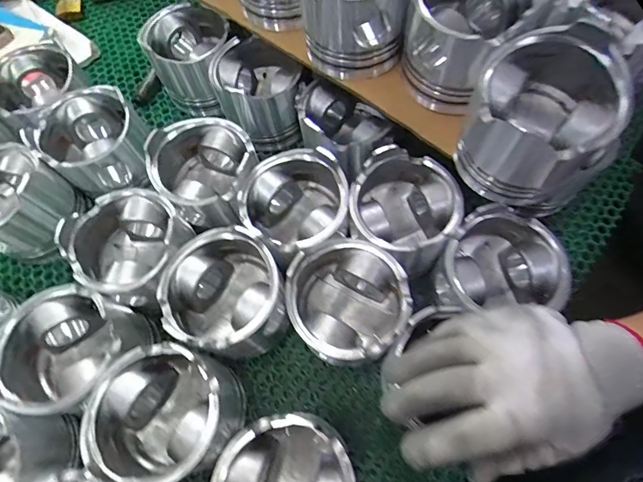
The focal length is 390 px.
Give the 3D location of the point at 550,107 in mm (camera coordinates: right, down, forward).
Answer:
(176, -102, 293)

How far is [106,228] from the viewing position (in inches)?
14.51

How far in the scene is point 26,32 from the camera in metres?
0.489

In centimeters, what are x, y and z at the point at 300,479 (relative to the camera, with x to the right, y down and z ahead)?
(-1.6, 18.1, 29.0)

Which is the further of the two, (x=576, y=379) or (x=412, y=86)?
(x=412, y=86)

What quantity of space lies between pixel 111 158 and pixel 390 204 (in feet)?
0.886

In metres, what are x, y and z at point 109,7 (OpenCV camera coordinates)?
(-0.288, -0.317, 0.551)

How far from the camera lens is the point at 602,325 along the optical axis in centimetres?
25.7

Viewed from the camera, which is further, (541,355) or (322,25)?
(322,25)

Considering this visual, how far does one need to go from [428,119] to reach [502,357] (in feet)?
0.673

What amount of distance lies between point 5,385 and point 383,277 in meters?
0.287

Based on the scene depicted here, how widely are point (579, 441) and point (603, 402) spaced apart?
0.027 metres

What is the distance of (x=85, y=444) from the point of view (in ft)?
0.852

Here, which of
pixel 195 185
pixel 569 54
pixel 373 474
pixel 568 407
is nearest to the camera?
pixel 568 407

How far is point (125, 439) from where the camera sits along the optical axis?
30.2 centimetres

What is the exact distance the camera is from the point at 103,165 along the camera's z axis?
0.382m

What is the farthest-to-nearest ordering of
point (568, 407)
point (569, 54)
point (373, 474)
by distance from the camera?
point (373, 474) → point (569, 54) → point (568, 407)

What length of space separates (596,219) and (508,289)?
5.55 inches

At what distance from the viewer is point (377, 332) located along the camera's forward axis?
1.066ft

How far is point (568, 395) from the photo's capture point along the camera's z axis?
0.213 m

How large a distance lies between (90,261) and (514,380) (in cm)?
34.3

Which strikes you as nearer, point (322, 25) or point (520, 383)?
point (520, 383)

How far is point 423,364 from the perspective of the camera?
0.245m
